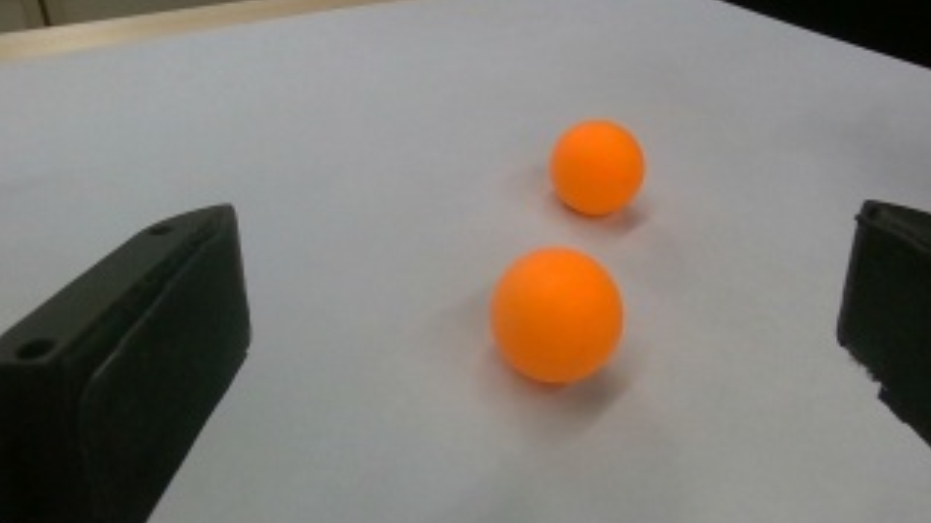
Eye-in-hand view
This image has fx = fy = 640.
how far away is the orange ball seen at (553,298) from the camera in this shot 0.177 m
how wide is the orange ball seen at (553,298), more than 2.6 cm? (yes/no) yes
